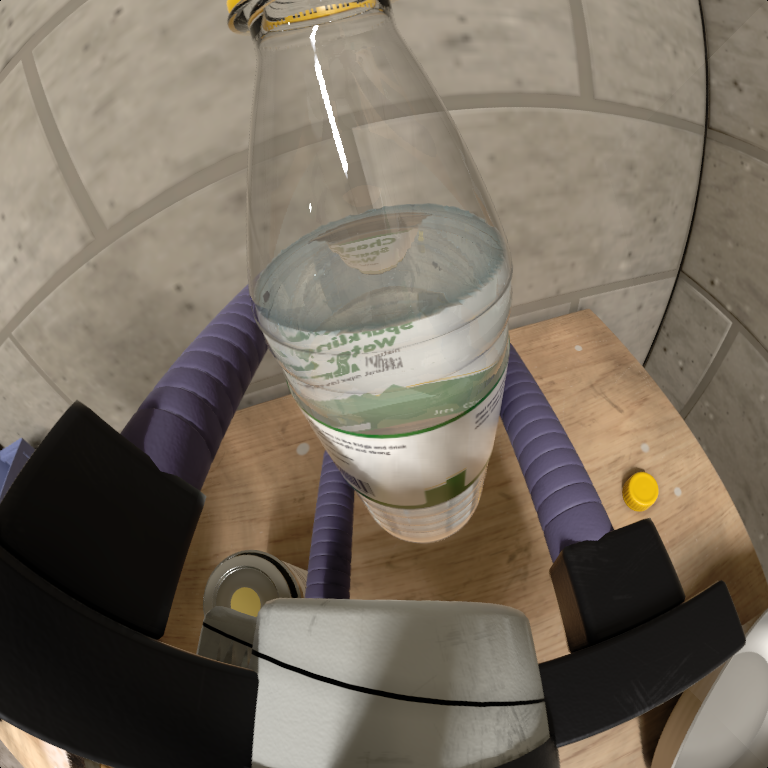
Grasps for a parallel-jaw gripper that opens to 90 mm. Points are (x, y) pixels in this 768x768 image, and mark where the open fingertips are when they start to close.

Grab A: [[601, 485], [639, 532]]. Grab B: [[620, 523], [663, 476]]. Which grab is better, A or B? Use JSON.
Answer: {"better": "B", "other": "slips"}

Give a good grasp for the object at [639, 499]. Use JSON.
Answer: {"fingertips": [[620, 470], [655, 516]]}

